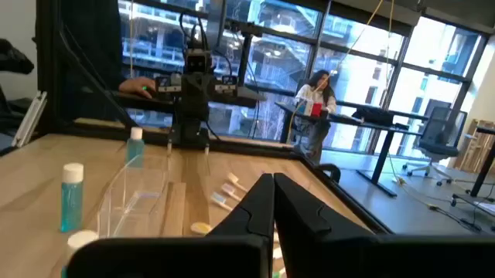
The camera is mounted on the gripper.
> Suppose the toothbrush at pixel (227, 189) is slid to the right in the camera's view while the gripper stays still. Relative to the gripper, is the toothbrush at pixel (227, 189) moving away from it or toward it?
Toward it
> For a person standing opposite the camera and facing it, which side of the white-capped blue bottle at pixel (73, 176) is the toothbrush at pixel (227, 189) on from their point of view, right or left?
Left
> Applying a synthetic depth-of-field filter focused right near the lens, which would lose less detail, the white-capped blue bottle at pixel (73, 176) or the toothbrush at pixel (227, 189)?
The white-capped blue bottle
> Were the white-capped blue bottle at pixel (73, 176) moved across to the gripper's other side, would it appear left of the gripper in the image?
No
